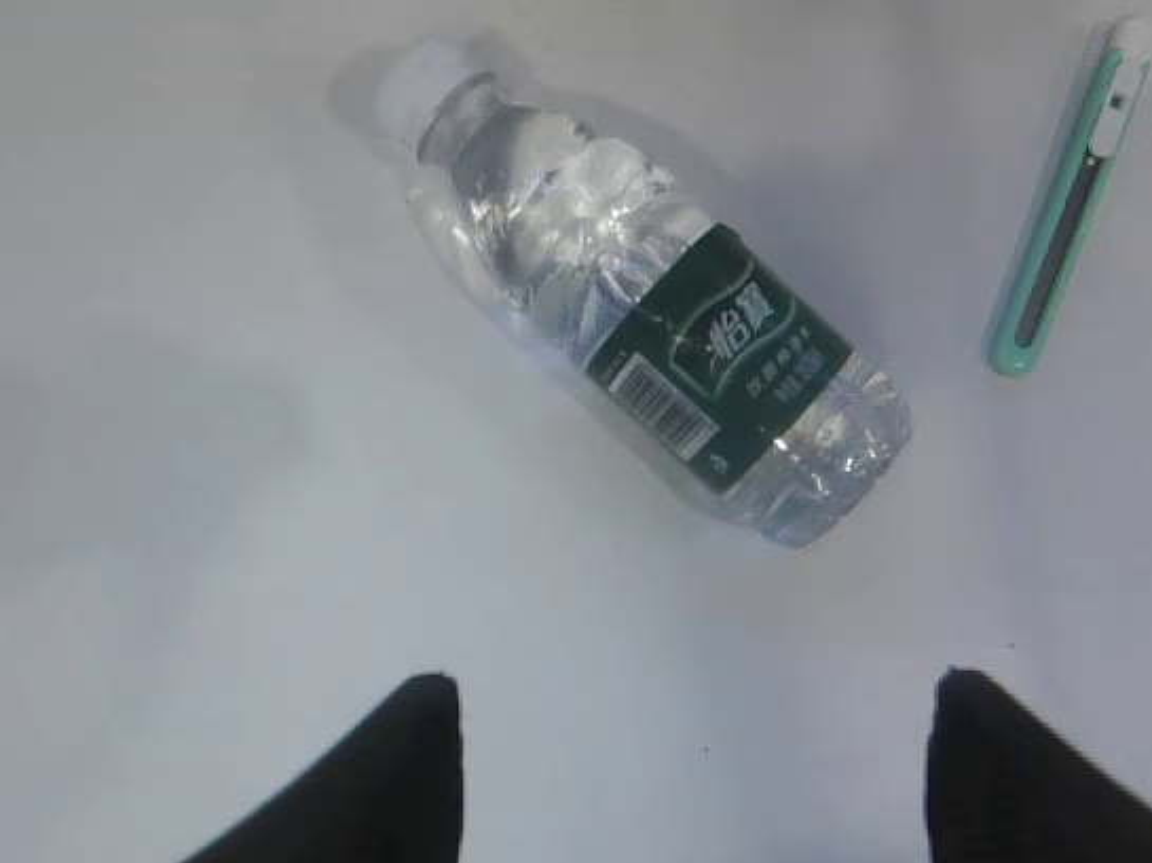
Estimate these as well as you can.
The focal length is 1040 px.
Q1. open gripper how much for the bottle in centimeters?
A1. 5.6 cm

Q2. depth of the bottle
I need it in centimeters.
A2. 28.7 cm

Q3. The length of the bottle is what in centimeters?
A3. 18.0 cm

